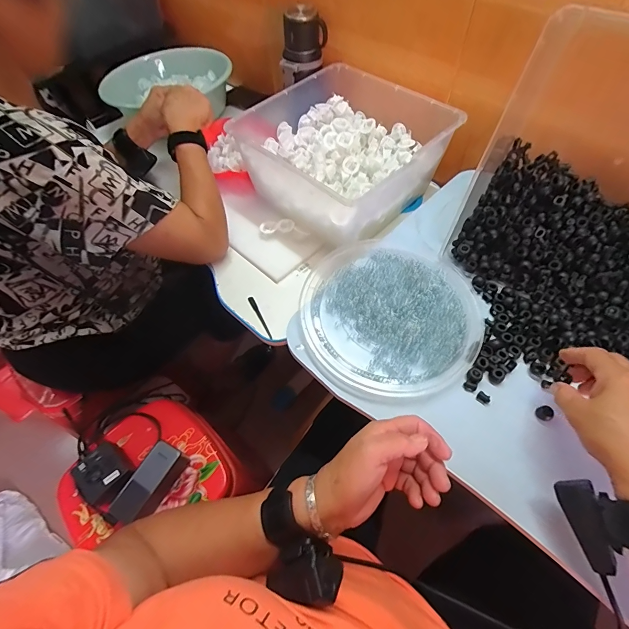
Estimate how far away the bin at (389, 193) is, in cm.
66.1
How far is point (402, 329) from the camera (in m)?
0.466
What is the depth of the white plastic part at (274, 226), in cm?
64.7
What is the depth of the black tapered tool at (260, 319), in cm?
57.7
